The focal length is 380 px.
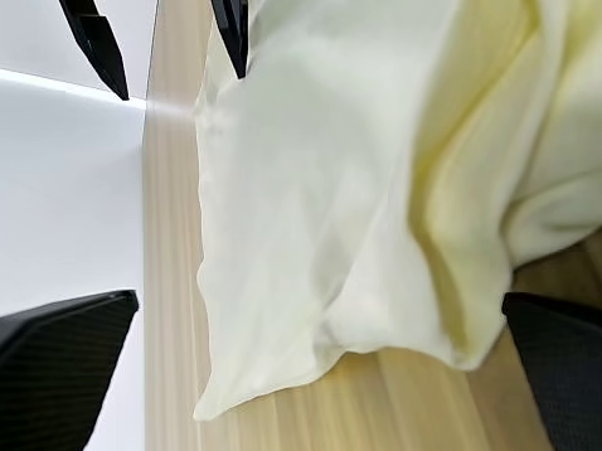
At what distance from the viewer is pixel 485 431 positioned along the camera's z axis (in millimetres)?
99

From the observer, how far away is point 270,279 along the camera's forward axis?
0.698ft

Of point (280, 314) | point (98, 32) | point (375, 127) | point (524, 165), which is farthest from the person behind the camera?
point (98, 32)

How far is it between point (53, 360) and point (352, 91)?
0.445 feet

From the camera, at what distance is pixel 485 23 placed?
9.8 cm

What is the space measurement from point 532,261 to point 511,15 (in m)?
0.060

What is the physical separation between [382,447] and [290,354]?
0.214 ft

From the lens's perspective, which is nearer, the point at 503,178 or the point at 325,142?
the point at 503,178

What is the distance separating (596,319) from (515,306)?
0.084 ft

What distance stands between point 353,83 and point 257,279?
0.122 m

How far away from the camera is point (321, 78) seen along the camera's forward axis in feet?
0.591

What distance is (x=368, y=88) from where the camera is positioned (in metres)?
0.148

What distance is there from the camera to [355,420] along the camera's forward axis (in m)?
0.143

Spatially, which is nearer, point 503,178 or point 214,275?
point 503,178

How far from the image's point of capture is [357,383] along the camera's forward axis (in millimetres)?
145

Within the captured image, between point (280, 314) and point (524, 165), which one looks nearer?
point (524, 165)

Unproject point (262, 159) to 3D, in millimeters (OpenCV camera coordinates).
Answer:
(-23, -40, 236)

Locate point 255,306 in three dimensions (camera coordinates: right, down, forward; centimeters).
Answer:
(-2.8, 4.9, 22.7)

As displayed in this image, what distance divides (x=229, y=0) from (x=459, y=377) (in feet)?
0.787

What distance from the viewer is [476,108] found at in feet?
0.330

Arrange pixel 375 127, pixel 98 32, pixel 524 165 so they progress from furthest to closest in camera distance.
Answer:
pixel 98 32
pixel 375 127
pixel 524 165

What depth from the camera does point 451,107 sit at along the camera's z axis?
0.342 feet

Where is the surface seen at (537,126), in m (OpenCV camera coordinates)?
(0.054, -0.023, 0.089)
